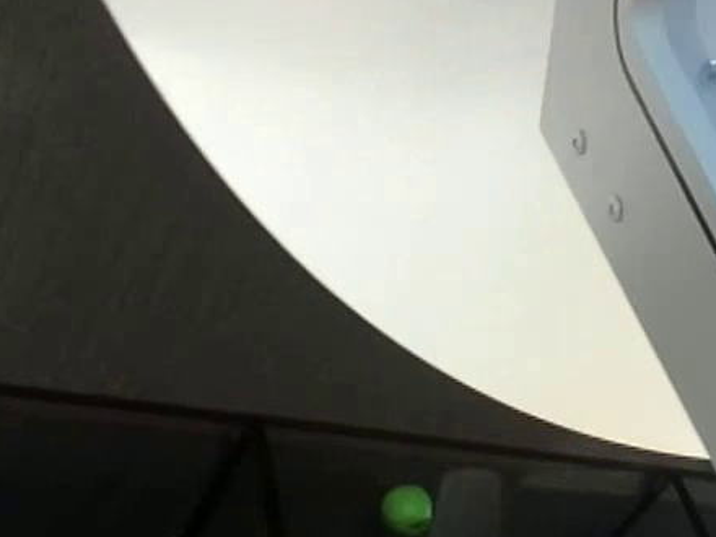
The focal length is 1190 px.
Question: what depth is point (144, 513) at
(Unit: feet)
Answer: Roughly 5.6 ft

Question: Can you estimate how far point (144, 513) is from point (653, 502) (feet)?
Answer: Roughly 2.6 ft

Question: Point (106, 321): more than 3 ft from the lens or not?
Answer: Yes

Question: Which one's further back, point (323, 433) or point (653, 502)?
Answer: Point (653, 502)

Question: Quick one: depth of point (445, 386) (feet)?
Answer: Roughly 5.5 ft

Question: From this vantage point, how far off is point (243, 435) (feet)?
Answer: Roughly 5.4 ft

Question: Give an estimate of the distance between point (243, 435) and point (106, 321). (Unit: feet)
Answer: Roughly 0.9 ft

